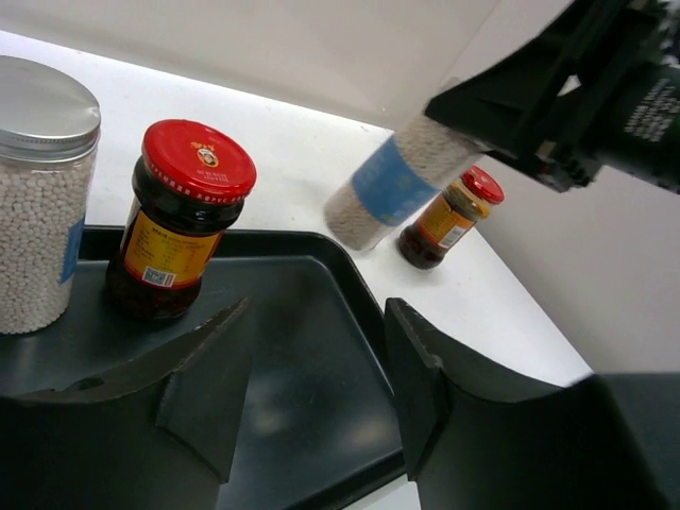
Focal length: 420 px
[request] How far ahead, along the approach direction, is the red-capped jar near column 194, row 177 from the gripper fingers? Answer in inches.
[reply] 3.6
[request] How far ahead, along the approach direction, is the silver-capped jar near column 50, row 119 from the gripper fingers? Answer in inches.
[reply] 3.0
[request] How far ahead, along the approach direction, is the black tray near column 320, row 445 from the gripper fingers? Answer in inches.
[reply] 0.3
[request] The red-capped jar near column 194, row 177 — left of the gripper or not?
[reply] yes
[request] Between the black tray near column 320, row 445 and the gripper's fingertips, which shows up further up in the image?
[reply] the gripper's fingertips
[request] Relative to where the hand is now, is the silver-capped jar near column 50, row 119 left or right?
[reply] left
